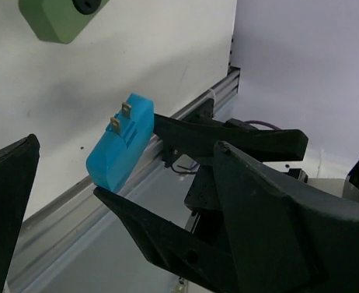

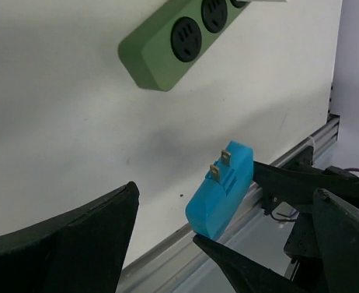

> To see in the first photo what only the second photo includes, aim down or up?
up
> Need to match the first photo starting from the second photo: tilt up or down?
down
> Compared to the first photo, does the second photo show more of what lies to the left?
yes
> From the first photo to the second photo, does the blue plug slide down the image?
yes
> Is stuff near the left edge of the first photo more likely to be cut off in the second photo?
no
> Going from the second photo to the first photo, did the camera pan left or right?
right
